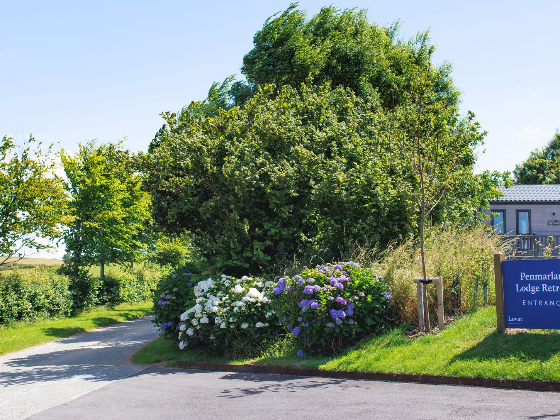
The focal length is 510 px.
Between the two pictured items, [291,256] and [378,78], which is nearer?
[291,256]

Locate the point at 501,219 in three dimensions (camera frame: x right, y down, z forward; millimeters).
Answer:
(12341, 507, 28312)

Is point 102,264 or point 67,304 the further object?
point 102,264

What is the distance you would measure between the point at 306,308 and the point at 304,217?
4403mm

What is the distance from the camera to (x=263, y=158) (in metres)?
12.9

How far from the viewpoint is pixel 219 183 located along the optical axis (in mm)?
13036

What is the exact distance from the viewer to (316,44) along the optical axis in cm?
2205

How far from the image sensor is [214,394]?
25.8 ft

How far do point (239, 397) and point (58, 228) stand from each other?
56.2 ft

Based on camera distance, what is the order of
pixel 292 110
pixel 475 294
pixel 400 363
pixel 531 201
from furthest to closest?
1. pixel 531 201
2. pixel 292 110
3. pixel 475 294
4. pixel 400 363

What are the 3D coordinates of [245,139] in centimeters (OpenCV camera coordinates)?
(-92, -190, 1359)

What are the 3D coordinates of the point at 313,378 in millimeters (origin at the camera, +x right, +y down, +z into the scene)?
(572, 2896, 8670)

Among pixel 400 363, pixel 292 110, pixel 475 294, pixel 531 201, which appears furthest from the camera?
pixel 531 201

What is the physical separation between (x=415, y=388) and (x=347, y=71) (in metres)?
17.1

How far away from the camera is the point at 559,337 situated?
26.6 ft

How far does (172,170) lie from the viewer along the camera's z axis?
1373 cm

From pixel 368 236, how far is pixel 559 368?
6.04 meters

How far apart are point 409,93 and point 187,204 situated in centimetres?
627

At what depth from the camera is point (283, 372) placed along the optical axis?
9.28 metres

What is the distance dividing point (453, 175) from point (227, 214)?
5.70m

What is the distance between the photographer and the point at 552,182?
46.5 metres

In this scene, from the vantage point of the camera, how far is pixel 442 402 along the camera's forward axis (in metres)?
6.55

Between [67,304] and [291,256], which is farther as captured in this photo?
[67,304]
